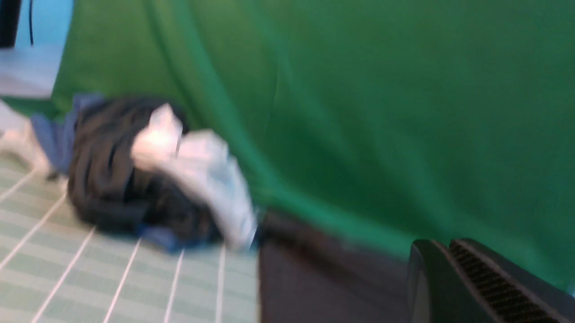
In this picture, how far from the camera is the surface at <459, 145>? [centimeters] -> 69.0 cm.
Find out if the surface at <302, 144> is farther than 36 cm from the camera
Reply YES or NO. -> YES.
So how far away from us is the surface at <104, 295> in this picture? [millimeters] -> 355 mm.
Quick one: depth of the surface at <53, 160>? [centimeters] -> 47.8 cm.
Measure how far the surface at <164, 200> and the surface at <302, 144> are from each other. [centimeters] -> 28.1 cm.
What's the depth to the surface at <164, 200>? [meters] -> 0.448 m.
